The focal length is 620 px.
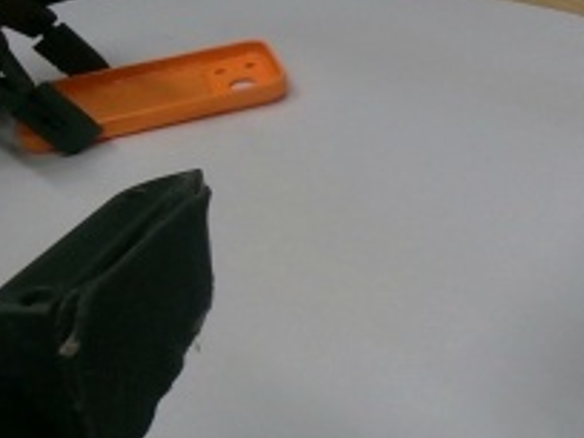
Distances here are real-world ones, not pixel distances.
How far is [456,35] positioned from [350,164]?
7.22 inches

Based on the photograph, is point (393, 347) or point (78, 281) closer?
point (78, 281)

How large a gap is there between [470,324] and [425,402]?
0.037 meters

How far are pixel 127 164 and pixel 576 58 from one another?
0.955 feet

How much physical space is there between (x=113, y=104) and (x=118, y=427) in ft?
1.177

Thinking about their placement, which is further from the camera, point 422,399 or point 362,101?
point 362,101

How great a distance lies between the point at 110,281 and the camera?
0.070 meters

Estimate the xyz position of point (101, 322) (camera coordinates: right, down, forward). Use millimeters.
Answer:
(-19, 10, 69)

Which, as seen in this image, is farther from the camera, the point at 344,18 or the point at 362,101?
the point at 344,18

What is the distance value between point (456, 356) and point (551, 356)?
1.30 inches

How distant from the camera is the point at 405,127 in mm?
345

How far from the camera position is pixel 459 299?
0.238 metres

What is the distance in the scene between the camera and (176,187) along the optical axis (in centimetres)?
8.9

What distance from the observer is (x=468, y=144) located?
1.058 feet

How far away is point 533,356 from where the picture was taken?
0.211 metres

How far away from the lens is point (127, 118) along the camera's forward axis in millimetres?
371

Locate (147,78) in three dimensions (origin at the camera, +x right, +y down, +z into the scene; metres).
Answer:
(-0.093, -0.093, 0.427)

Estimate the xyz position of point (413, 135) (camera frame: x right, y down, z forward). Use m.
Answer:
(0.067, -0.046, 0.337)

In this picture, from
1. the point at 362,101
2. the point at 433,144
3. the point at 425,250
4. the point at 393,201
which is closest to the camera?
the point at 425,250

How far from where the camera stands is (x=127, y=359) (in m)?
0.074

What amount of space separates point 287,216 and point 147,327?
219 millimetres

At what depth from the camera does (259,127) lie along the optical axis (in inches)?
14.41

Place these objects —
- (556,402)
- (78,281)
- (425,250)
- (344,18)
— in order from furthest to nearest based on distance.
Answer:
(344,18)
(425,250)
(556,402)
(78,281)
